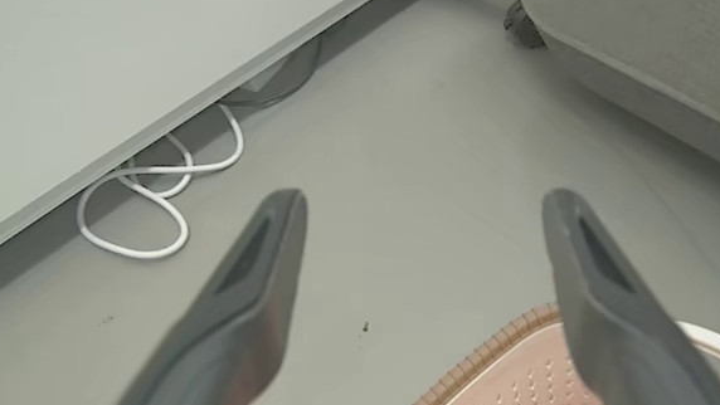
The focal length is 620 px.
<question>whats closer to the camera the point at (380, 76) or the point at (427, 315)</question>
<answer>The point at (427, 315).</answer>
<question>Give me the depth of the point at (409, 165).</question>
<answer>0.652m.</answer>
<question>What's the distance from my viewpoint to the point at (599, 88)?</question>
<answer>0.569m.</answer>
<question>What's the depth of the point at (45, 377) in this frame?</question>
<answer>0.602m.</answer>
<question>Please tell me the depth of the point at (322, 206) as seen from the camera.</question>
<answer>0.645m.</answer>
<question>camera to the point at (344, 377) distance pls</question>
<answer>0.527m.</answer>
